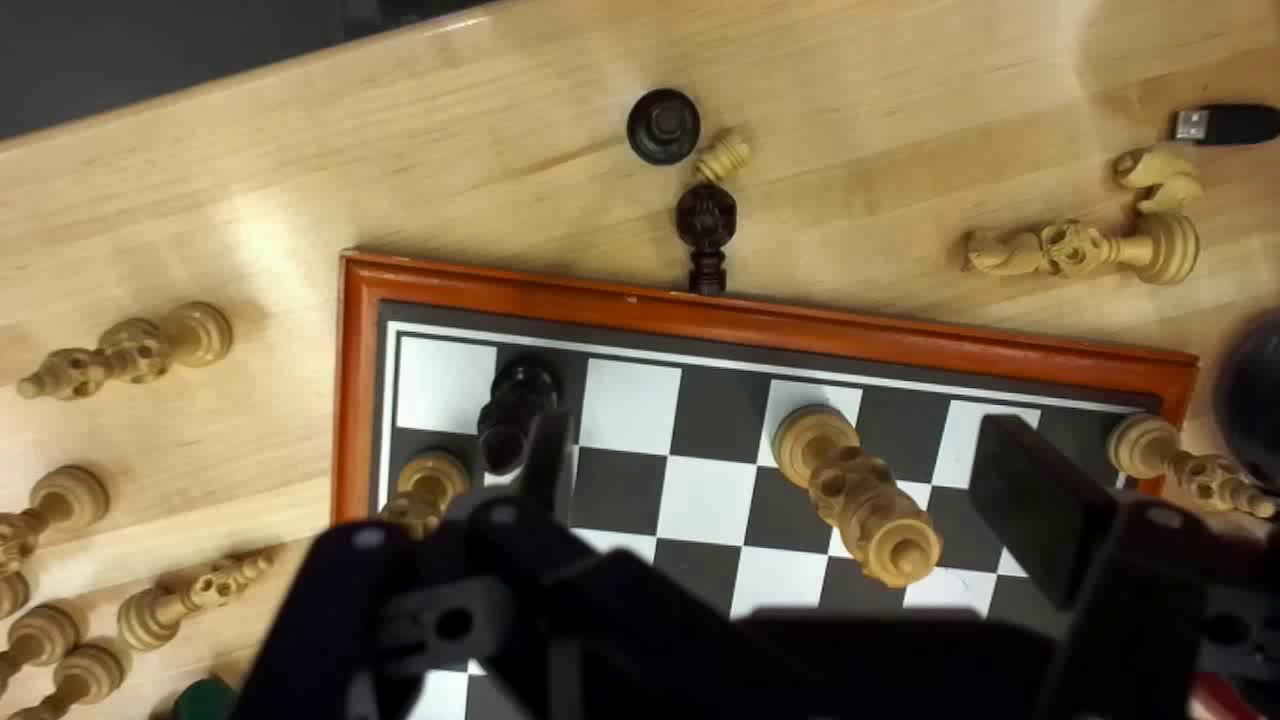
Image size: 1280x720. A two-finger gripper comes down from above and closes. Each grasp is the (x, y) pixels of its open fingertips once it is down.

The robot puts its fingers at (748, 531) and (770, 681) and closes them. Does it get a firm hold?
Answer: No

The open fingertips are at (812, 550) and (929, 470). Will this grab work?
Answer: Yes

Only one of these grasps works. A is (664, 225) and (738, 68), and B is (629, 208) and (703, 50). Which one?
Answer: B

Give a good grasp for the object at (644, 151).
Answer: [[610, 165], [717, 95]]

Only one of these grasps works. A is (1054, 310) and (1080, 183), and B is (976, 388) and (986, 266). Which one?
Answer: A

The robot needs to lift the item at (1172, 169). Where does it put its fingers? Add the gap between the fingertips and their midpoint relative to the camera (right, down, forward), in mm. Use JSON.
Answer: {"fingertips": [[1061, 298], [1079, 195]], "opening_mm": 44, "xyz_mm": [186, -49, 318]}

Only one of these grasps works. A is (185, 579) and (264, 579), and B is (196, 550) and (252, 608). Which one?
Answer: B

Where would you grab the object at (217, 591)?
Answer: [[187, 548], [225, 618]]

